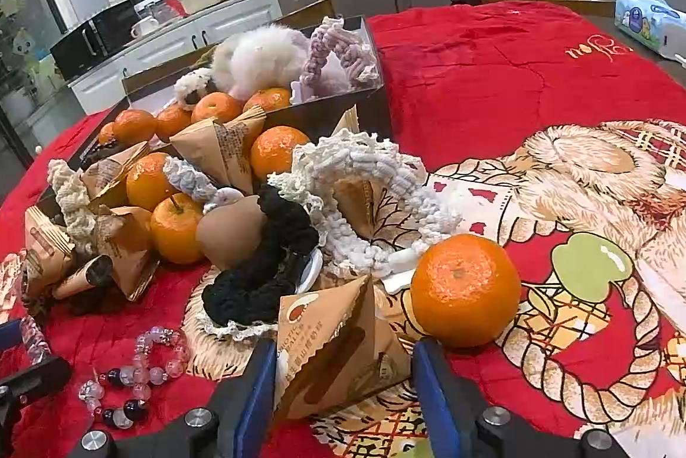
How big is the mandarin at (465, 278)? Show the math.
Physical size: about 3.9 cm
Edges: (465, 233), (465, 348)
Size in the image = 348 - 233 = 115 px
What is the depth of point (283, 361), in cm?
10.2
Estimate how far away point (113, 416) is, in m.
0.128
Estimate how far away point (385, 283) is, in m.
0.146
